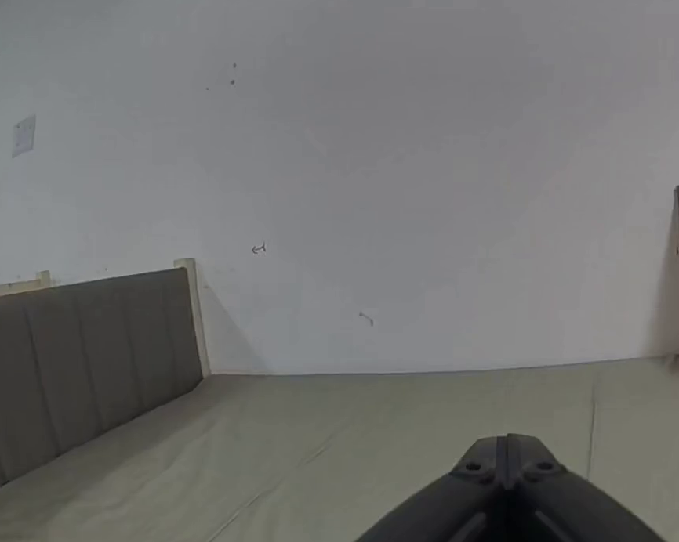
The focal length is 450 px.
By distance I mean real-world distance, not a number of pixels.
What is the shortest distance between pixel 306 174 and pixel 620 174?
915 millimetres

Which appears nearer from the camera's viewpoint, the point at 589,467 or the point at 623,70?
the point at 589,467

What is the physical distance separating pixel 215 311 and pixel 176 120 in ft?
2.185

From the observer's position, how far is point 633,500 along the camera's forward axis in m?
0.464

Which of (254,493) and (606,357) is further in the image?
(606,357)

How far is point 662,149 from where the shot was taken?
968mm

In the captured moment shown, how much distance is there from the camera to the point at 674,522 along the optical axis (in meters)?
0.389

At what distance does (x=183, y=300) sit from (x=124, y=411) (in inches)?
16.83

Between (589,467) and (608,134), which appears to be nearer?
(589,467)

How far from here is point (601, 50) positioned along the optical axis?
39.41 inches

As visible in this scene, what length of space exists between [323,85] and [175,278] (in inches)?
29.19

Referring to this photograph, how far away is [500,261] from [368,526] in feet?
2.705

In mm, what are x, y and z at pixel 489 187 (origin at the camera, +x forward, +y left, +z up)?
(1156, -404, 232)

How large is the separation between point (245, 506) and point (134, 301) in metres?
0.741

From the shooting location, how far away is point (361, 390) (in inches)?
45.54

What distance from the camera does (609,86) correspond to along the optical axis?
3.298ft

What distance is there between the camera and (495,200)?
115.3cm

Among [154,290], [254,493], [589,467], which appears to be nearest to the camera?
[589,467]

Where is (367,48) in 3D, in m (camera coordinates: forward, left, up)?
(1.244, -0.046, 0.660)

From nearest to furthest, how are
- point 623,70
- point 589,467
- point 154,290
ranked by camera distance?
1. point 589,467
2. point 623,70
3. point 154,290

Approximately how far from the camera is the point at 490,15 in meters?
1.107

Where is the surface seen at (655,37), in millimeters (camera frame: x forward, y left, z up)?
(935, -856, 701)

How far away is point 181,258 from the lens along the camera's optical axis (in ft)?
4.900
